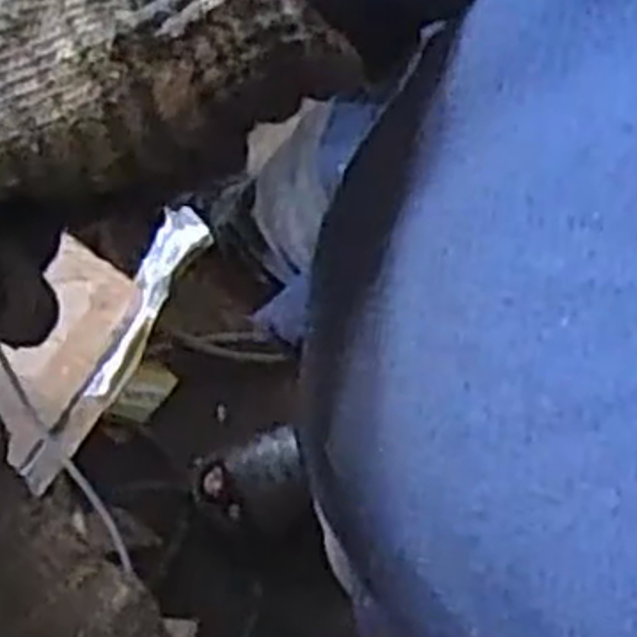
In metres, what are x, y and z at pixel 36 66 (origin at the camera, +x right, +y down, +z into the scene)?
(-0.069, -0.062, 0.279)

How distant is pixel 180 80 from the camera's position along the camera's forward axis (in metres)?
0.29

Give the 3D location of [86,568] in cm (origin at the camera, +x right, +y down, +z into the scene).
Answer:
(-6.0, 6.4, 30.3)

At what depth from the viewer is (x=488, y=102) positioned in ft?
0.94

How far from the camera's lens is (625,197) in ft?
0.80

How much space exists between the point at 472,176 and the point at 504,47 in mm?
32

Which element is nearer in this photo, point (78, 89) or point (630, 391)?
point (630, 391)

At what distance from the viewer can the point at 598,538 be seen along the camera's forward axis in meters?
0.24

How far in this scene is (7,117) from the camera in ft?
0.92

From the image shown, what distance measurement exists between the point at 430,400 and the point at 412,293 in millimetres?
27

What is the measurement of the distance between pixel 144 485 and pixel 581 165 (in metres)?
1.02

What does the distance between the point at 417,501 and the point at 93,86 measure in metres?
0.13

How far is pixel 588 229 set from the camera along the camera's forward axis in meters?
0.25

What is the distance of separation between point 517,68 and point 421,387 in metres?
0.08

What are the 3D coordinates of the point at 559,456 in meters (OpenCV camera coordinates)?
(0.049, 0.028, 0.254)

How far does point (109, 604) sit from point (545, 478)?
116 mm

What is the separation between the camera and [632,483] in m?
0.24

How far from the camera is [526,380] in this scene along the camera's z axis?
0.26 m

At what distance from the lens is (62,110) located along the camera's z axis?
28.0cm
